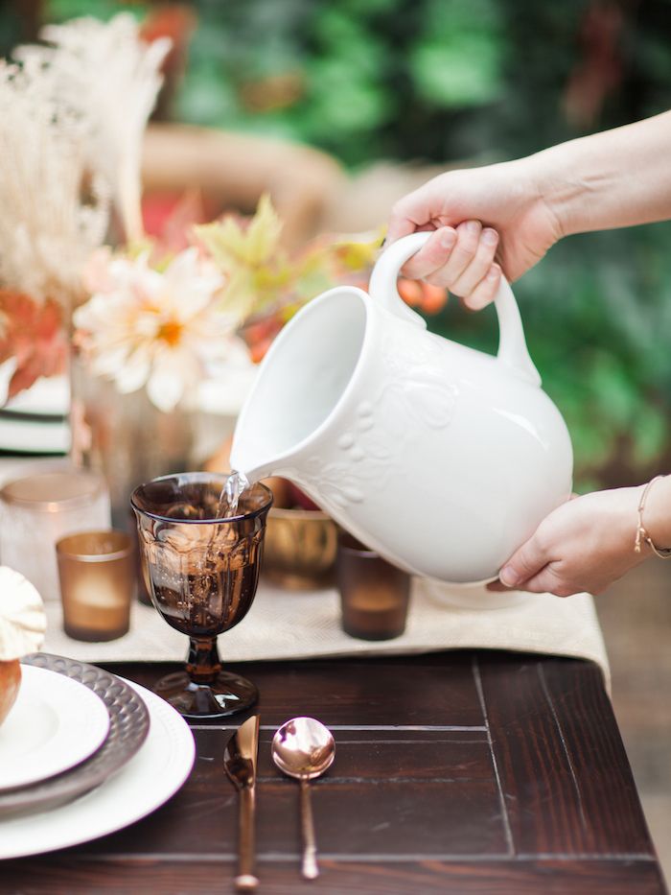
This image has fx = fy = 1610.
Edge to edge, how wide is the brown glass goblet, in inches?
2.9 in
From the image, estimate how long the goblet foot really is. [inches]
2.8 in
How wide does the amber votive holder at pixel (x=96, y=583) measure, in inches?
2.1 in
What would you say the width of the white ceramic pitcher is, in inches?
7.6 in
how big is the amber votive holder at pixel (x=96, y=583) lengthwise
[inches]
3.1 in
